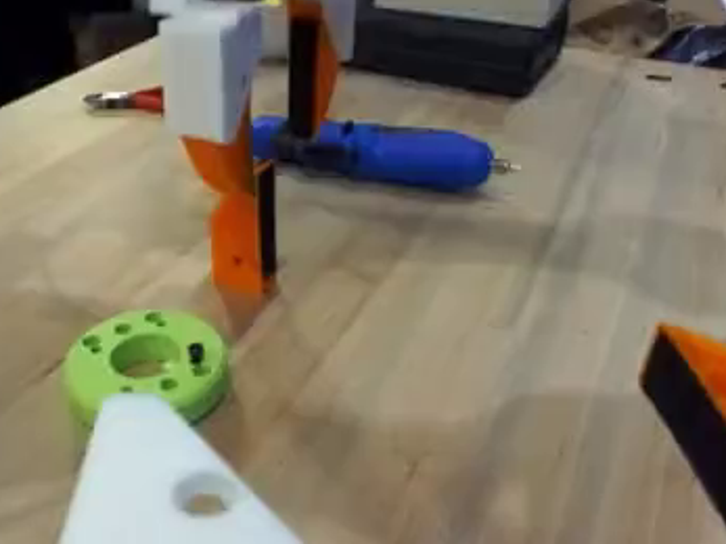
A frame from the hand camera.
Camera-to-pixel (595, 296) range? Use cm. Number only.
51
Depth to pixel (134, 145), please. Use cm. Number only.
68
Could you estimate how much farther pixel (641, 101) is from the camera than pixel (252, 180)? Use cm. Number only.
41
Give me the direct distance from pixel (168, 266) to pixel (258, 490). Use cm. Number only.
21
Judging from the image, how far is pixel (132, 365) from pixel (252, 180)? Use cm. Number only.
12
